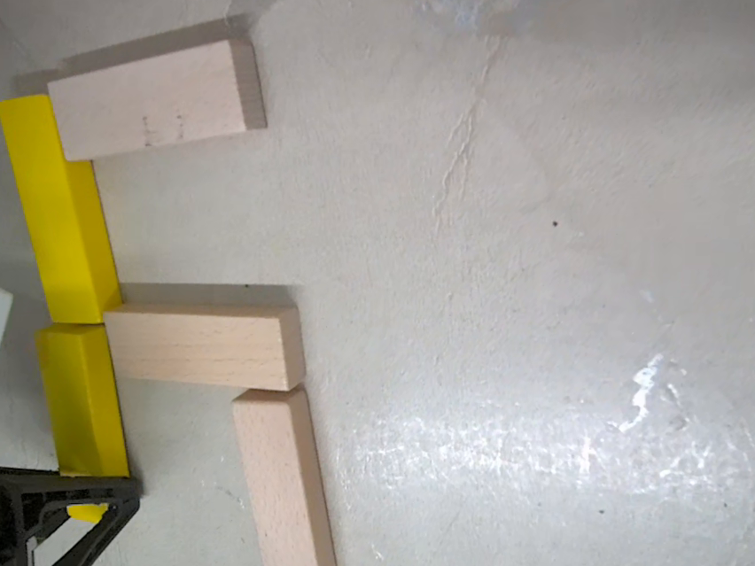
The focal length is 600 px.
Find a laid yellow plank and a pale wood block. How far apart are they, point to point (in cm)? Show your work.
Laid yellow plank: at (57, 186), depth ≈ 25.3 cm
Pale wood block: at (275, 422), depth ≈ 24.8 cm
Difference across the image ≈ 13.2 cm
Depth difference = 25.3 - 24.8 = 0.5 cm
Straight-line distance = sqrt(difference across the image^2 + depth difference^2) = sqrt(13.2^2 + 0.5^2) = 13.2 cm
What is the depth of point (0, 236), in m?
0.29
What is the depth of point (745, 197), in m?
0.18
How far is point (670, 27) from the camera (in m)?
0.18
